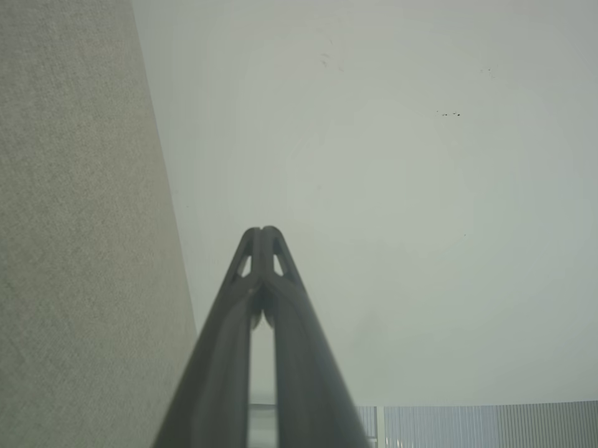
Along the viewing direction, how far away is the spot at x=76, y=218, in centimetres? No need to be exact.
19 centimetres.
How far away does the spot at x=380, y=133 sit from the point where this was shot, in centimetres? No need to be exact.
50 centimetres.
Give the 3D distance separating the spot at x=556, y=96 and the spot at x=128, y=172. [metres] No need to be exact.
0.62 metres.
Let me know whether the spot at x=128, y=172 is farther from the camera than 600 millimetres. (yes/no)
No.
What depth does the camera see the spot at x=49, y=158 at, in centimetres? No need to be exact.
17 centimetres.
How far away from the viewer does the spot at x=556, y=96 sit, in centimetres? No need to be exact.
48 centimetres.
